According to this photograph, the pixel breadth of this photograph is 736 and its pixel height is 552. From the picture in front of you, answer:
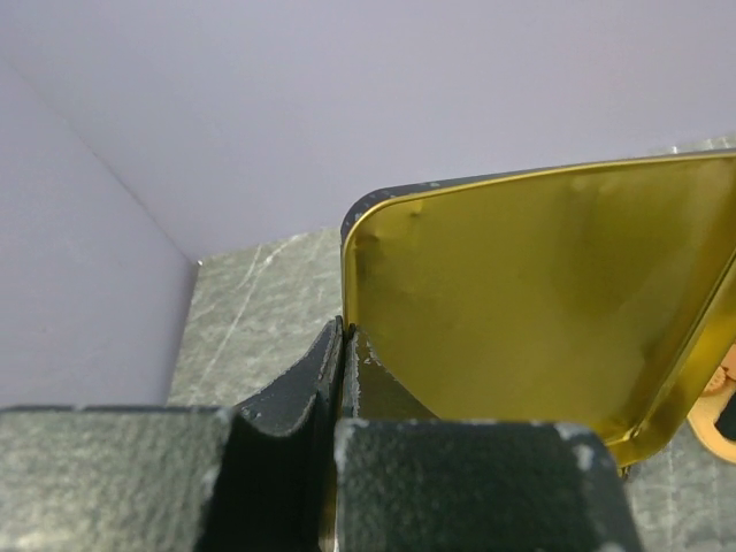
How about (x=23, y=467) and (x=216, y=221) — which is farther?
(x=216, y=221)

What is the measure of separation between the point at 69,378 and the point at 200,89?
1.251 feet

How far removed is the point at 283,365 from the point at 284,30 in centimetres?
41.7

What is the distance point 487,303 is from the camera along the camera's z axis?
167mm

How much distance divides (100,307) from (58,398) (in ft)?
0.426

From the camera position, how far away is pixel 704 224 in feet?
0.584

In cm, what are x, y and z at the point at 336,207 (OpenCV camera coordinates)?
(-4.8, -11.5, 72.8)

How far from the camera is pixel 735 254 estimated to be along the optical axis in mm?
186

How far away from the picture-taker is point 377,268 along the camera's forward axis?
0.460 ft

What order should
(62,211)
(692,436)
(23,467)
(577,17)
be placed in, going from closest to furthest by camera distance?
(23,467) → (692,436) → (577,17) → (62,211)

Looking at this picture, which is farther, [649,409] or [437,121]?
[437,121]

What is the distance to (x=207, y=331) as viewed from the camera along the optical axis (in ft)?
2.273

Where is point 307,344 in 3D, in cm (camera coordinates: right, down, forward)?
(-8.2, 9.1, 62.6)

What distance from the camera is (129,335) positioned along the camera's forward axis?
2.032ft

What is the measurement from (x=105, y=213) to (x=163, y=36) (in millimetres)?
257

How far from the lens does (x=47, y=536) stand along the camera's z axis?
28mm

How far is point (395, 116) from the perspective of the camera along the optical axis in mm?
604

